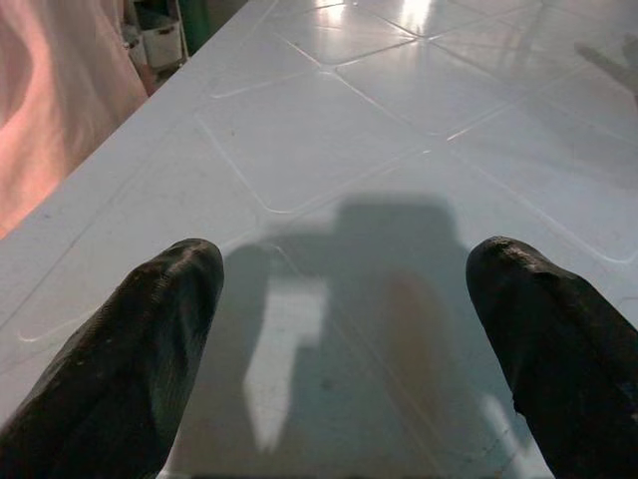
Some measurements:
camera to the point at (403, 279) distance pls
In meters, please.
0.144 m

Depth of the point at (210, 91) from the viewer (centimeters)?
23.8 cm

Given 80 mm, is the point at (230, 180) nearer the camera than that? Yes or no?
No

